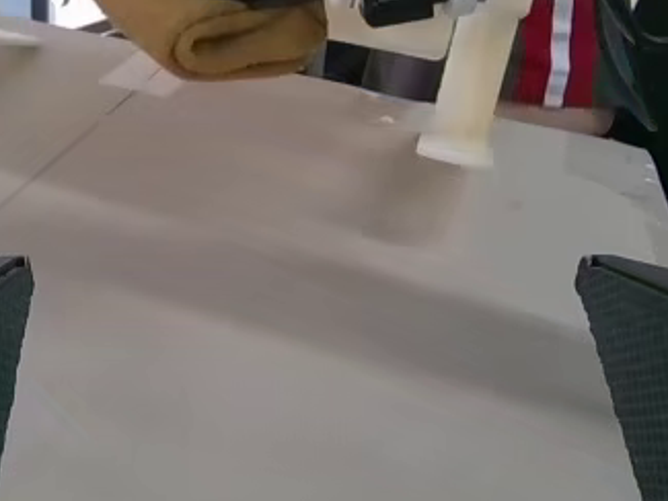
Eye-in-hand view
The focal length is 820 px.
Work out how far the spot at pixel (644, 255) is from the camera's viewpoint. Measure in cm. Tell me briefly. -> About 49.7 cm.
What's the depth to the spot at pixel (469, 189)? Measure in cm. Tell me briefly. -> 53.1 cm or so.
is the spot at pixel (93, 436) further away than 13 cm from cam -> Yes.
Looking at this photo, what's the depth of the spot at pixel (134, 263)? Measure in cm. Tell me briefly. -> Somewhere near 39.8 cm.
Looking at this photo, what's the depth of the spot at pixel (562, 62)? Measure in cm. Answer in a sentence. -> The camera is 87.4 cm from the spot at pixel (562, 62).
In this picture, how far from the camera is the spot at pixel (311, 17)? Measure in cm. Tell me briefly. -> Approximately 33.7 cm.
